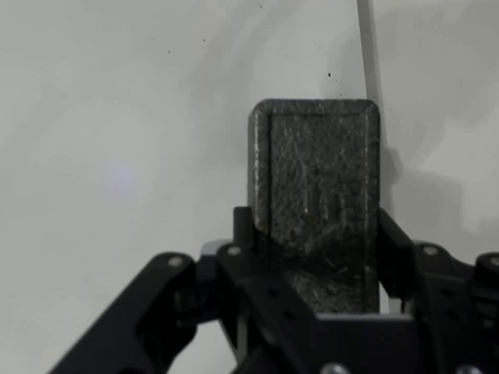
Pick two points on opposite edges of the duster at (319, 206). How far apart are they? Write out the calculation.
Real span ≈ 5.1 cm
Edges: (249, 206), (379, 206)
Apparent span = 379 − 249 = 130 px
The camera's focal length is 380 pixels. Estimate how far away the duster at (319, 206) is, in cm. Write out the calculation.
Depth = focal length × real span ÷ apparent span = 380 × 5.1 ÷ 130 = 14.9 cm
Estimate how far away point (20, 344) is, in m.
0.190
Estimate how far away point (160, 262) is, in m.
0.116
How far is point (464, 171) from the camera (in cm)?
41.7
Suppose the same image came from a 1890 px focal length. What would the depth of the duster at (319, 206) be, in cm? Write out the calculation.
Depth = focal length × real span ÷ apparent span = 1890 × 5.1 ÷ 130 = 74.1 cm
